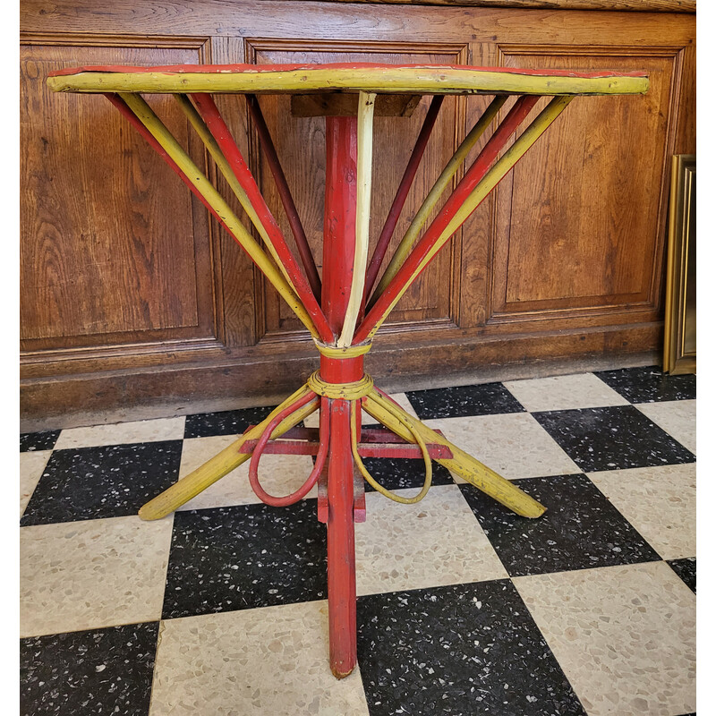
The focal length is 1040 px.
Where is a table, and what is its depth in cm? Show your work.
Pixel: (343, 264)
Edge pixels: (338, 676), (343, 67)
Size in the image = sqrt((343 - 338)^2 + (676 - 67)^2) = 609 px
Actual size: about 82.0 cm
Depth = focal length * actual size / size in the image = 1040 * 82.0 / 609 = 140.0 cm
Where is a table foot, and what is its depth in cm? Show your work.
Pixel: (223, 460)
Edge pixels: (144, 519), (318, 397)
Size in the image = sqrt((318 - 144)^2 + (519 - 397)^2) = 213 px
Actual size: about 34.3 cm
Depth = focal length * actual size / size in the image = 1040 * 34.3 / 213 = 167.5 cm
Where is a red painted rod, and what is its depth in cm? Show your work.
Pixel: (447, 211)
Edge pixels: (354, 342), (532, 95)
Size in the image = sqrt((532 - 354)^2 + (342 - 95)^2) = 304 px
Actual size: about 39.4 cm
Depth = focal length * actual size / size in the image = 1040 * 39.4 / 304 = 134.8 cm
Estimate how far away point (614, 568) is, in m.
1.582
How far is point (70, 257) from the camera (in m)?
1.964
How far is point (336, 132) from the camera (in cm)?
141.0
